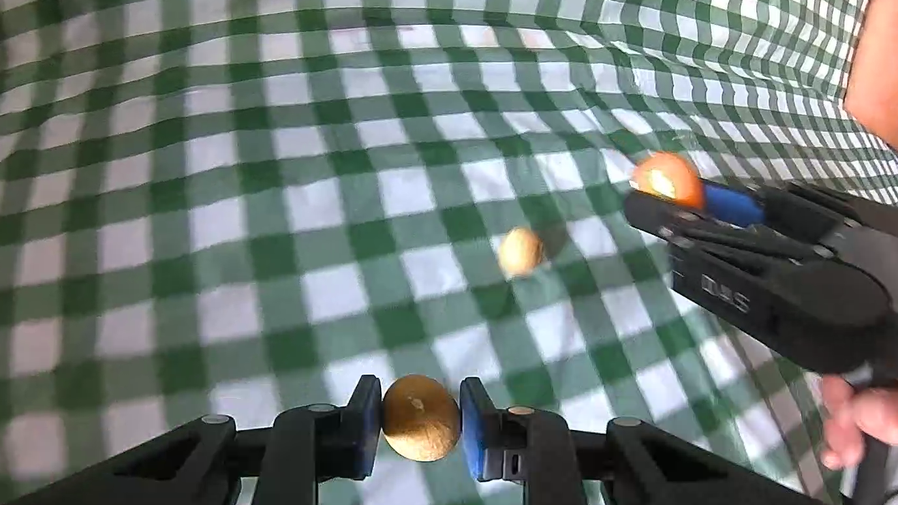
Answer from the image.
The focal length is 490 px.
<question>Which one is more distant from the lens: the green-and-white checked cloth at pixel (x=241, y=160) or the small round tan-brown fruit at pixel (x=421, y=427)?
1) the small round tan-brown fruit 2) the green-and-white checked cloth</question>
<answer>2) the green-and-white checked cloth</answer>
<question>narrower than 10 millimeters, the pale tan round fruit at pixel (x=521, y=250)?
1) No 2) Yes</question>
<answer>1) No</answer>
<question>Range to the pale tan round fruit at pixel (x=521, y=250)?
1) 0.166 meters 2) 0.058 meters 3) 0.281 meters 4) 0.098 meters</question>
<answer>3) 0.281 meters</answer>
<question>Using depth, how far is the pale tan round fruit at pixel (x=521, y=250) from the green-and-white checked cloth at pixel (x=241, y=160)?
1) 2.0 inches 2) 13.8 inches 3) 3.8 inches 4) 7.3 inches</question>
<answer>4) 7.3 inches</answer>
